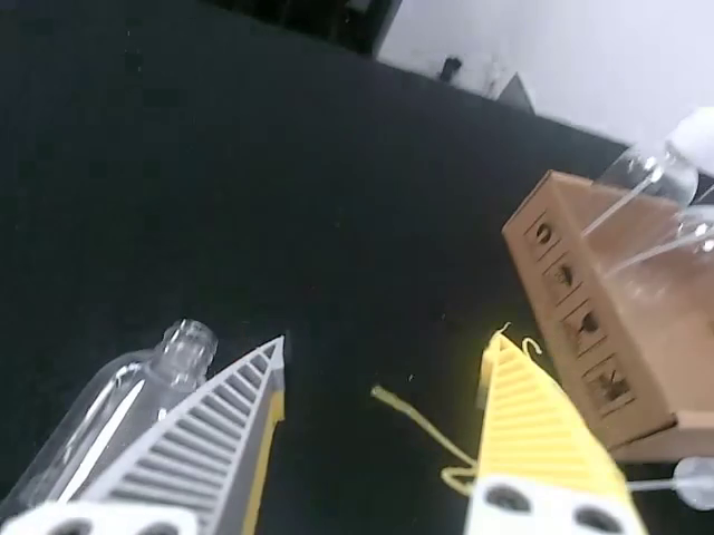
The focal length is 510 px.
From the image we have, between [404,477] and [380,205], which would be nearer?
[404,477]

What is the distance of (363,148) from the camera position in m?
0.36

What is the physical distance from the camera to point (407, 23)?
1.83 m

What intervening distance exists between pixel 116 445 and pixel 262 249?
0.13 metres

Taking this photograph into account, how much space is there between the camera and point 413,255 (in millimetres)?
321

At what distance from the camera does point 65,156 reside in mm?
268

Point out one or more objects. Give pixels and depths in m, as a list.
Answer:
- uncapped bottle [117, 401]: 0.196 m

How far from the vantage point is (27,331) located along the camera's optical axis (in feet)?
0.69

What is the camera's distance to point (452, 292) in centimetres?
31.2

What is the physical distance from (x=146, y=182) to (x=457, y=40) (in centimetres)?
182.5

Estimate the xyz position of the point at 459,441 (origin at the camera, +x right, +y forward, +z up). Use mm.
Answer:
(57, 250, -89)

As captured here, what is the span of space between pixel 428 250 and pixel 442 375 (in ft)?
0.29

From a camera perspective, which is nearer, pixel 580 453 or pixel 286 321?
pixel 580 453

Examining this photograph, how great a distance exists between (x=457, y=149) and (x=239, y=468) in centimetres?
35.2

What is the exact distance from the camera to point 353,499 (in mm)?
217

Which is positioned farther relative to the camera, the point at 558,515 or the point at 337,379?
the point at 337,379

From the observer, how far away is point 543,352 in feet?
1.00

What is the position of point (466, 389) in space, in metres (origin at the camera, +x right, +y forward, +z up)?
(0.066, 0.273, -0.069)
